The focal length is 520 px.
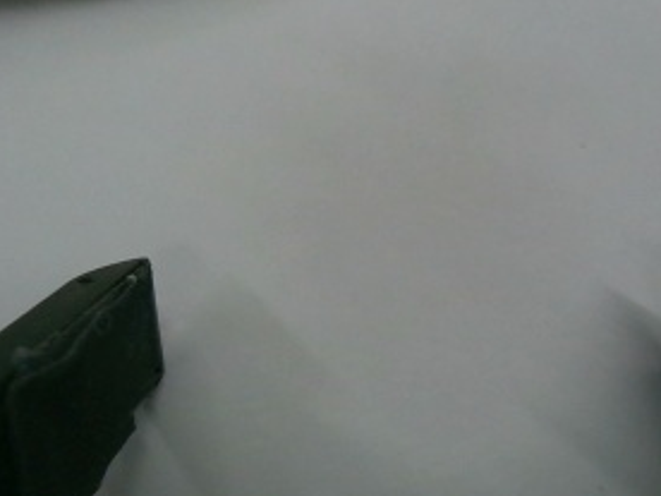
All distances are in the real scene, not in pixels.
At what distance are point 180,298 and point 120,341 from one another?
0.120 ft

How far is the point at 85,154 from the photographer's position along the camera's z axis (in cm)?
12.8

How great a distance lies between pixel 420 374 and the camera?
9.9cm

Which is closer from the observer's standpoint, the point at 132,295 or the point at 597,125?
the point at 132,295

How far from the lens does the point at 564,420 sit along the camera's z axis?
0.306 feet

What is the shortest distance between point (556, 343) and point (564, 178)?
0.129 feet

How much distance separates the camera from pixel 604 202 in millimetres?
112

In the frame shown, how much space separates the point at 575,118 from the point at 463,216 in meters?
0.04

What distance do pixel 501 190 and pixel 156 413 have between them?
8.5 centimetres

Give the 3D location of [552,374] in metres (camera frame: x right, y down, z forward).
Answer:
(0.043, 0.024, 0.097)

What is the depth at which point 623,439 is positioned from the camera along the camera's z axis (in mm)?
91

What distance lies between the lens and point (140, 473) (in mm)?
96

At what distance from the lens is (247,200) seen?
119mm

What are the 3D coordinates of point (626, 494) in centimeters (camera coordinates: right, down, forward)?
(5.2, 4.3, 8.7)

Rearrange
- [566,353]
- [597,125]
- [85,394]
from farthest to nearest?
[597,125] → [566,353] → [85,394]

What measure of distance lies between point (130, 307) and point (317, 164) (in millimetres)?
59

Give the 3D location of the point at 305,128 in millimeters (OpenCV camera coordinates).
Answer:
(-6, -29, 127)

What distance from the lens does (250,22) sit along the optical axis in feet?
0.47

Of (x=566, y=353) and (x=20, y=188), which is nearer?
(x=566, y=353)

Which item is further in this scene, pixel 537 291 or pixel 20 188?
pixel 20 188

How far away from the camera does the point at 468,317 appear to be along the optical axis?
0.10m

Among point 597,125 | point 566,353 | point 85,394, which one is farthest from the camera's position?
point 597,125

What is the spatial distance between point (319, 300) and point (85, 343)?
5.0 cm
